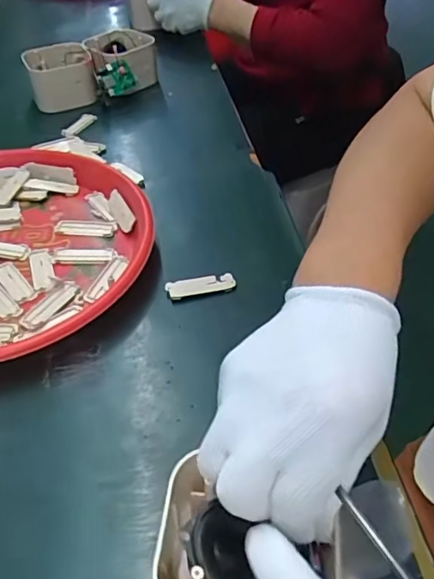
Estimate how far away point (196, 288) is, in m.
0.466
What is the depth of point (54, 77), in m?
0.697
